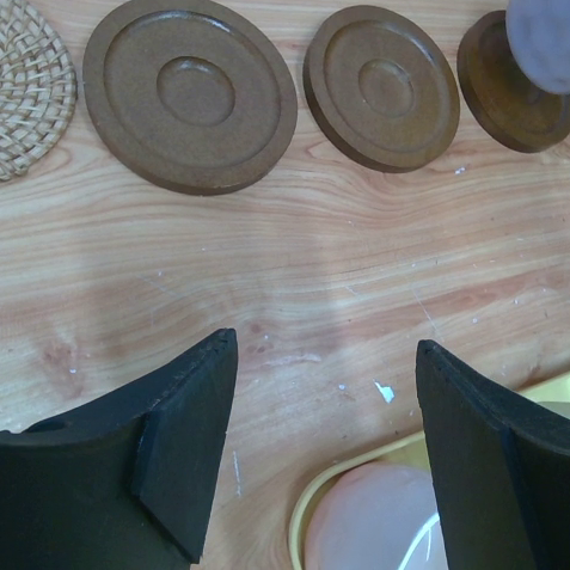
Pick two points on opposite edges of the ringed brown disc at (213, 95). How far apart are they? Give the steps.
Actual span ≈ 10.8 cm
Opposite edges: (85, 95), (295, 95)
Apparent span = 295 - 85 = 210 px
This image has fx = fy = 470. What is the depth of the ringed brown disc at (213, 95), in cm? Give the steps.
Distance from the camera = focal length · actual span / apparent span = 470 · 10.8 / 210 = 24.2 cm
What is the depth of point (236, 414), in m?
0.235
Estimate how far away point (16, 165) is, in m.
0.209
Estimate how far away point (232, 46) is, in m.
0.256
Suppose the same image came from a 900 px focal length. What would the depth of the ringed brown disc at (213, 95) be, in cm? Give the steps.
Distance from the camera = focal length · actual span / apparent span = 900 · 10.8 / 210 = 46.3 cm
